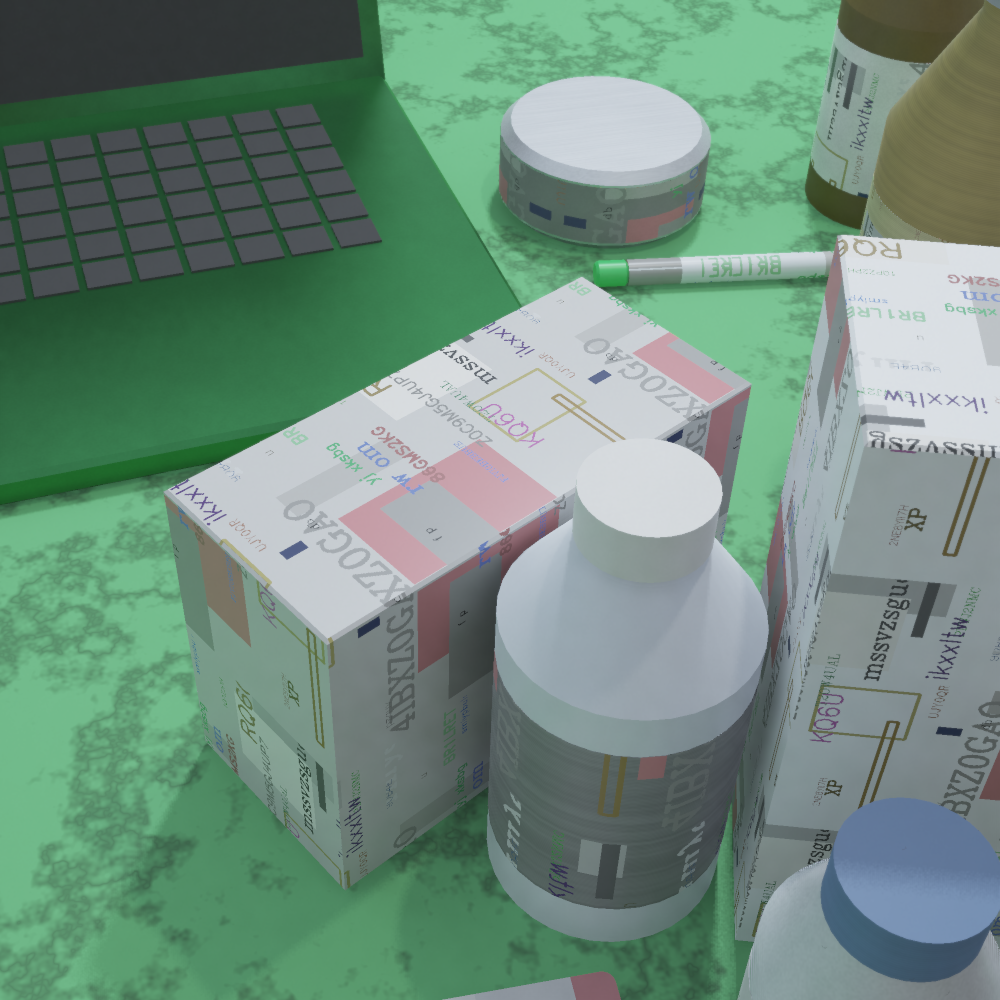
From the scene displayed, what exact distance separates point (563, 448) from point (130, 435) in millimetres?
185

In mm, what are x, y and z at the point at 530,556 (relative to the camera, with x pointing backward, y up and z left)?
(-331, -13, -7)

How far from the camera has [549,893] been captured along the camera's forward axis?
36.1cm

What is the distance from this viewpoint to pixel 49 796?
39.5 cm

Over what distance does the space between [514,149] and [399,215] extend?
52 mm

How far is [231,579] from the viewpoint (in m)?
0.337

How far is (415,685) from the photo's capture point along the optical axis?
34.5 cm

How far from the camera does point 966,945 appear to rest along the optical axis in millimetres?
256

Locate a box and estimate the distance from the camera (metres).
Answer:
(412,559), 0.330 metres

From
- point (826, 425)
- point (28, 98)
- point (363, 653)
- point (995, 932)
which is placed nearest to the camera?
point (826, 425)

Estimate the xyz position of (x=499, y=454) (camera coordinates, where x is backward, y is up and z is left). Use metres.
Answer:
(-0.357, 0.011, 0.000)

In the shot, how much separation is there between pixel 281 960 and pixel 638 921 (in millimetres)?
88

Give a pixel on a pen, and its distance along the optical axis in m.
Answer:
[712, 269], 0.571 m

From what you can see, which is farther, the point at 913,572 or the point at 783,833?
the point at 783,833

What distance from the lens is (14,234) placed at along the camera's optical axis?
0.567 meters

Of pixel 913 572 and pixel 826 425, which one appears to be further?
pixel 826 425

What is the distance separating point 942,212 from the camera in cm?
40.6

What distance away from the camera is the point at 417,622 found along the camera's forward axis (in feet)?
1.088

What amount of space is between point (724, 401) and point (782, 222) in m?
0.259
